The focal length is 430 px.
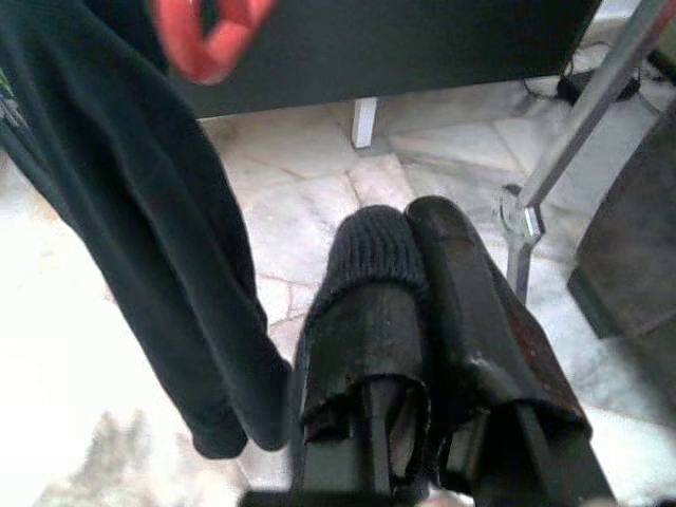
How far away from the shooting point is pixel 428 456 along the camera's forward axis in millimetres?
65

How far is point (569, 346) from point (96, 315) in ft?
2.823

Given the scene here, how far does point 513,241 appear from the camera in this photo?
0.525 meters

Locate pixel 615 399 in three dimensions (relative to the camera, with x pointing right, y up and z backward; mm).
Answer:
(466, -260, -727)

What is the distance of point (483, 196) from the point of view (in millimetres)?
958

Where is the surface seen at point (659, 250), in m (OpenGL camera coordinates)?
(0.449, -0.007, -0.604)

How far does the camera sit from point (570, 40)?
82.4 cm

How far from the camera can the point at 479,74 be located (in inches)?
32.66

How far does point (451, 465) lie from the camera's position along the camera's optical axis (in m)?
0.065

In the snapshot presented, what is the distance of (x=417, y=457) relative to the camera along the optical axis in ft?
0.210

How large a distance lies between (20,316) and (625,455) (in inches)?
41.31

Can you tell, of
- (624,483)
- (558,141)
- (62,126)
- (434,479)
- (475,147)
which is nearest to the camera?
(434,479)

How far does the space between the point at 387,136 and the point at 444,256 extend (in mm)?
1027

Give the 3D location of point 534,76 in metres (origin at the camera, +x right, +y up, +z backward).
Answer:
(0.395, 0.343, -0.870)

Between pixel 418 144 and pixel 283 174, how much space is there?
33.6cm

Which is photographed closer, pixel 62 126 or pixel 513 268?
pixel 62 126

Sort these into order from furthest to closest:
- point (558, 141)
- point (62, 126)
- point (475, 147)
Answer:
point (475, 147) > point (558, 141) > point (62, 126)

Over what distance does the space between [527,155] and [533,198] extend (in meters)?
0.619

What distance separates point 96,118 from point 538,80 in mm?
1253

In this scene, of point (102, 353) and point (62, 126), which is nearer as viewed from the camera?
point (62, 126)

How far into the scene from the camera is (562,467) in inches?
2.52

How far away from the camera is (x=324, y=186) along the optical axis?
96.2 cm

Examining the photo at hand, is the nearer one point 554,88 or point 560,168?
point 560,168
